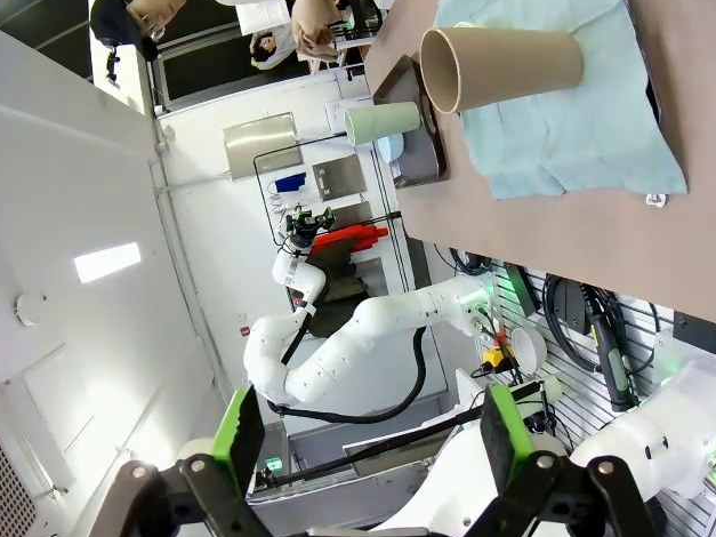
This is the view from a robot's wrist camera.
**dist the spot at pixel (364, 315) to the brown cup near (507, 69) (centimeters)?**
around 82.1 centimeters

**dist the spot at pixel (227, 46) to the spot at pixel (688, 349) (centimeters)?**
around 428.2 centimeters

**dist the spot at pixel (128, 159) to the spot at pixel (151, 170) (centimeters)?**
around 44.0 centimeters

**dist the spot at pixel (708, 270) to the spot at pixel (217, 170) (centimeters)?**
around 407.1 centimeters

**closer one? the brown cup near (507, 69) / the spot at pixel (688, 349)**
the brown cup near (507, 69)

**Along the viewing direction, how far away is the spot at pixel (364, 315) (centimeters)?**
around 108.4 centimeters

